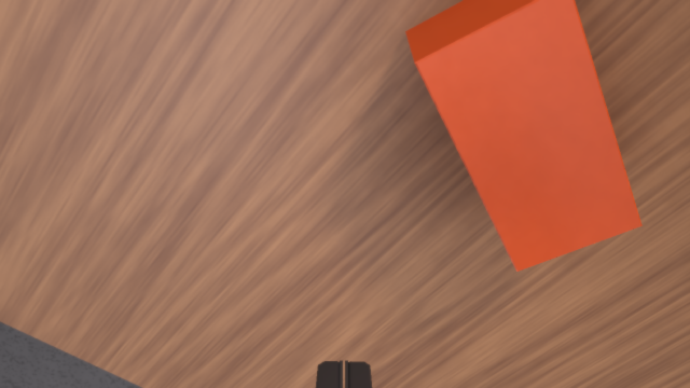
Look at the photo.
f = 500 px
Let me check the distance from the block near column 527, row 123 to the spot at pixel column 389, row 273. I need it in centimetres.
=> Approximately 10.3 cm.
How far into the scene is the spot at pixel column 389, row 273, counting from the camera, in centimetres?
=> Close to 22.8 cm.
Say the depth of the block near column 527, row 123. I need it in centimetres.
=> 14.9 cm, roughly.
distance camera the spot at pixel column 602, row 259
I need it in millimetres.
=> Maybe 220 mm.
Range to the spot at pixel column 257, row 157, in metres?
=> The depth is 0.197 m.
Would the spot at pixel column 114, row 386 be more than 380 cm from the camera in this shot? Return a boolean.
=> false
